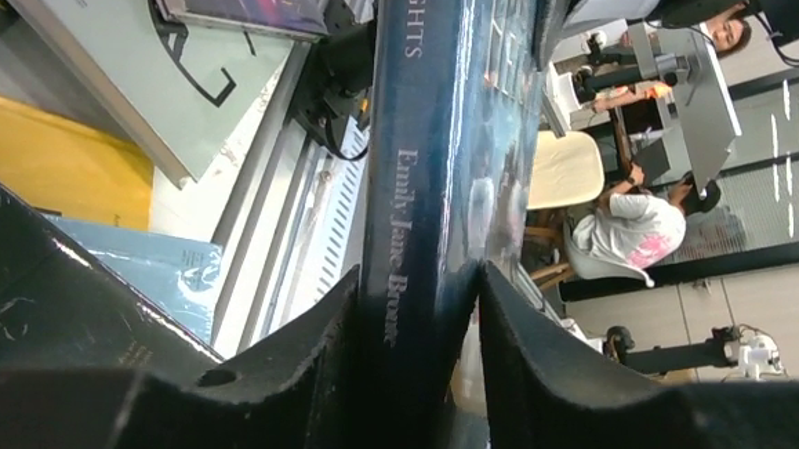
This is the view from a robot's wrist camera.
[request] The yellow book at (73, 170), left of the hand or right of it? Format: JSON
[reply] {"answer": "left"}
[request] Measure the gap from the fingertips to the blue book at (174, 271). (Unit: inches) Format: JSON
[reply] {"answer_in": 8.4}
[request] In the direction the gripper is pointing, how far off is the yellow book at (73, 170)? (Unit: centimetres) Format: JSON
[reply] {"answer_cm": 11.8}
